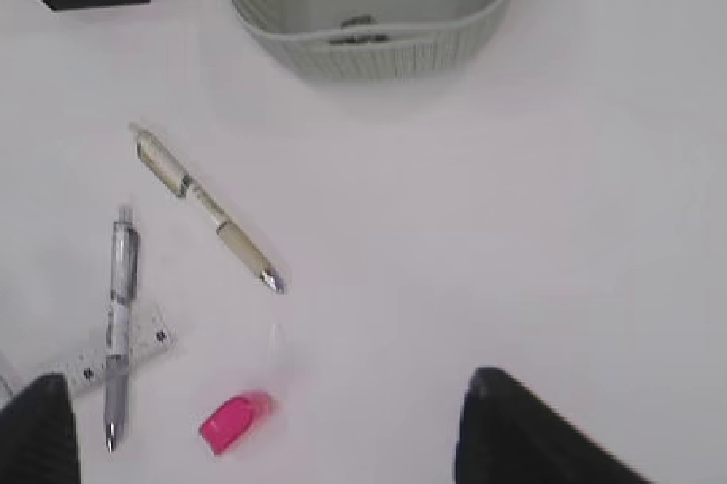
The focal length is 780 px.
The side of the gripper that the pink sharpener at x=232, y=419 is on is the left.
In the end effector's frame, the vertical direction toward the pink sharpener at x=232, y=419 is down.
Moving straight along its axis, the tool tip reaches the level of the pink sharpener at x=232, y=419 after 9 in.
